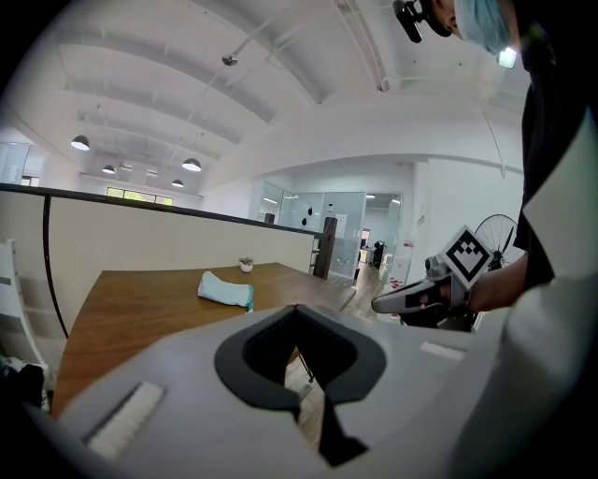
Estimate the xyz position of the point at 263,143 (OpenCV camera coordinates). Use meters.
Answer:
(-0.809, -2.296, 3.067)

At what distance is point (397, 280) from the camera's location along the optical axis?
214.4 centimetres

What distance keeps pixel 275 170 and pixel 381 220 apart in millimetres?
3136

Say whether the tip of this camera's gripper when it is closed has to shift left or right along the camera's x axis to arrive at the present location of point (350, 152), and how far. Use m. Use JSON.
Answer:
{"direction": "right", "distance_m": 0.805}

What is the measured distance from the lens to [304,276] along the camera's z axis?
820 millimetres

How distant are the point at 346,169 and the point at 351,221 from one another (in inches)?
57.54

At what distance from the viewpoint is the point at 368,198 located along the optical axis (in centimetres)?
369.6

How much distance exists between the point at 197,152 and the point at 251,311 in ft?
16.046

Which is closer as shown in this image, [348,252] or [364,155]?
[364,155]

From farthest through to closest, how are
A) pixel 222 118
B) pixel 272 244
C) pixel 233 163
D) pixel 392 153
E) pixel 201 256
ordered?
pixel 233 163 > pixel 222 118 > pixel 392 153 > pixel 272 244 > pixel 201 256

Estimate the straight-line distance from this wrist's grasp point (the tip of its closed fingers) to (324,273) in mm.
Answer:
2009

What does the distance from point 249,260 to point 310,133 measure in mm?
2620

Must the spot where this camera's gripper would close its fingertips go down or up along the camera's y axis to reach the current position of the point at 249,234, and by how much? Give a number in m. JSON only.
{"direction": "up", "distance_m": 0.067}

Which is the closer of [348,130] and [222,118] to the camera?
[348,130]

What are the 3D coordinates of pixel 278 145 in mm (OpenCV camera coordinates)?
(-368, -1982, 2744)

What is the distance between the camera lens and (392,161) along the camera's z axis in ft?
5.366

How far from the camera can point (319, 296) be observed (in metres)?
0.573

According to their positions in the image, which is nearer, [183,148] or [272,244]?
[272,244]

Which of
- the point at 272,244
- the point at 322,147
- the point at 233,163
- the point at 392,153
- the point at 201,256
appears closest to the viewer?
the point at 201,256

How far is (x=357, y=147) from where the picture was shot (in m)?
1.766

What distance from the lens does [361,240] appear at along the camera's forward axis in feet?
11.278

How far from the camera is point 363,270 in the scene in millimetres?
3910

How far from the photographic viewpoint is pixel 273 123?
2947 mm

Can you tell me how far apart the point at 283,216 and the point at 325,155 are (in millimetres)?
2599

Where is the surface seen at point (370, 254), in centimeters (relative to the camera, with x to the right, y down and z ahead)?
(220.7, 51.7, 386.8)

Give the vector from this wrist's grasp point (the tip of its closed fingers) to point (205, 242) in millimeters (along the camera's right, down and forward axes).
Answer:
(-455, -23, 515)

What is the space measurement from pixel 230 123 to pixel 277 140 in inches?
62.72
